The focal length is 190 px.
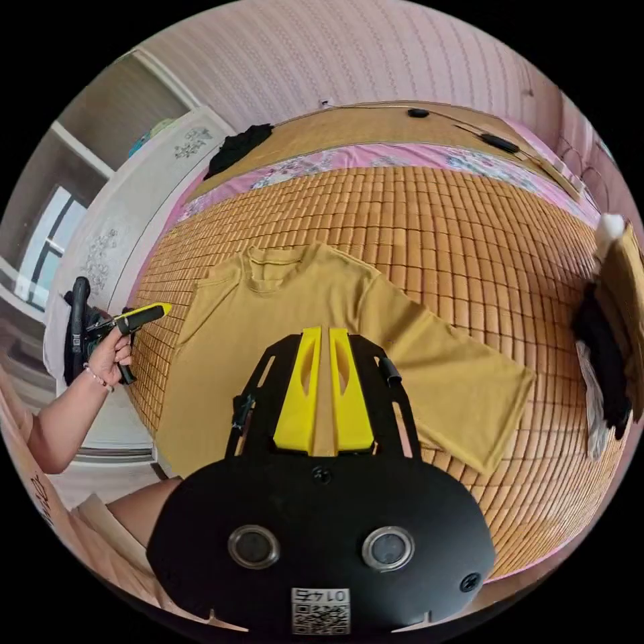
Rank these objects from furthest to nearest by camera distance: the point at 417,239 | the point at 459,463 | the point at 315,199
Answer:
the point at 315,199
the point at 417,239
the point at 459,463

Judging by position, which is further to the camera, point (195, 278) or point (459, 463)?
point (195, 278)

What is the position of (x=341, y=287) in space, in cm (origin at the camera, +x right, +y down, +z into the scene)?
(2.6, -6.2, 27.5)

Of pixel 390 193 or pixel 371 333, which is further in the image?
pixel 390 193

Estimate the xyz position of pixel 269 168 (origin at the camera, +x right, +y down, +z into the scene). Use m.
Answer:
(-0.197, -0.585, 0.521)

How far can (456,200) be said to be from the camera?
0.26 metres

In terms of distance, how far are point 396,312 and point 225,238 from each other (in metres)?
0.47

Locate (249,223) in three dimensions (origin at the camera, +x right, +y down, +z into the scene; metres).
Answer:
(-0.190, -0.272, 0.422)

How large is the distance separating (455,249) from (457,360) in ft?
0.56

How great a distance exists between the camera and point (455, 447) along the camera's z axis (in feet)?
0.54

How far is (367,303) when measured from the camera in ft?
0.83

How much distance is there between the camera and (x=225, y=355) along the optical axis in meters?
0.31

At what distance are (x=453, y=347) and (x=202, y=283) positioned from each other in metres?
0.52

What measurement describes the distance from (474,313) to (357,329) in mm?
163

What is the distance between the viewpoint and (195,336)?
360 millimetres

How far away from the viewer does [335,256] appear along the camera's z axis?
0.929 feet

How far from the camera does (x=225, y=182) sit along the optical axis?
639 mm

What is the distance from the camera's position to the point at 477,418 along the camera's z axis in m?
0.17

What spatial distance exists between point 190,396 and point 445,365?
17.64 inches

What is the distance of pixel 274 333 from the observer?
29.3 cm

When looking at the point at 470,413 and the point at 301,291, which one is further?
the point at 301,291

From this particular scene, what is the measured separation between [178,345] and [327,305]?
0.38 metres

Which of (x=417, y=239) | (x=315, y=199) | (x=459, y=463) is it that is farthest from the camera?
(x=315, y=199)
